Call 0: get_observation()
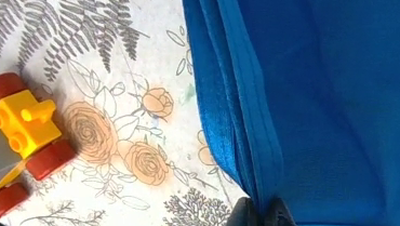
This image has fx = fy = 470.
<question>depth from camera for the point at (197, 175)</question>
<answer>10.1 inches.</answer>
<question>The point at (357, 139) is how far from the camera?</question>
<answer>7.9 inches.</answer>
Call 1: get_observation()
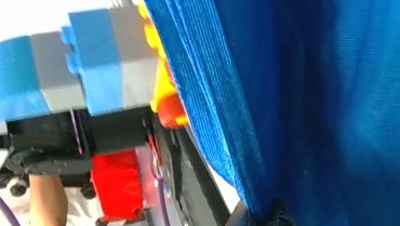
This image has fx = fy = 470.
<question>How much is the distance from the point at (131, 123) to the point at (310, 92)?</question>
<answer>13.8 inches.</answer>
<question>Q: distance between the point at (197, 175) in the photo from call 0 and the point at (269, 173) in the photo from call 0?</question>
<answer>4.8 inches.</answer>
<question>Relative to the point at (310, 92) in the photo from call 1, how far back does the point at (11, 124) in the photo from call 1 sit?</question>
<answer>10.8 inches.</answer>
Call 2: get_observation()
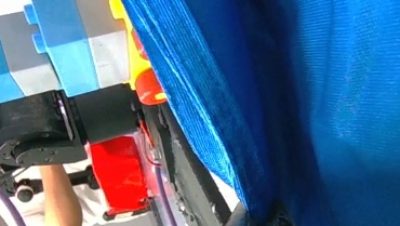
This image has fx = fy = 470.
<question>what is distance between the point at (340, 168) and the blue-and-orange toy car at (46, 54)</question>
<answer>6.9 inches.</answer>
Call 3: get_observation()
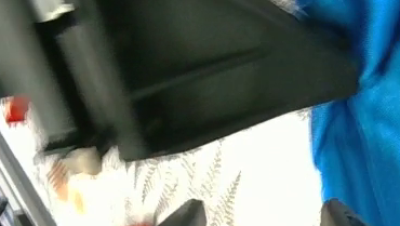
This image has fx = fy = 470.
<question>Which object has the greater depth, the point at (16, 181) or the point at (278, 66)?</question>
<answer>The point at (16, 181).</answer>
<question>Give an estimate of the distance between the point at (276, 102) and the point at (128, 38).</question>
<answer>2.1 inches.</answer>
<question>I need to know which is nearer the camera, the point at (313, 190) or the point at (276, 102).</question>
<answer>The point at (276, 102).</answer>
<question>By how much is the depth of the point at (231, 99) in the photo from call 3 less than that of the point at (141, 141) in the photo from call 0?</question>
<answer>4.3 inches.</answer>
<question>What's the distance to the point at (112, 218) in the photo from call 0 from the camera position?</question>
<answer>11.9 inches.</answer>
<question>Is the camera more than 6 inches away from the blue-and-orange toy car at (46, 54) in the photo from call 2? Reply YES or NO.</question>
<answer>YES.</answer>
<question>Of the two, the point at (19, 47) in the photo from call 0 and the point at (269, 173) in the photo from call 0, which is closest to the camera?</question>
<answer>The point at (269, 173) in the photo from call 0.</answer>
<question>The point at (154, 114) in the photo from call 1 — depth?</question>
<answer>18.4 inches.</answer>
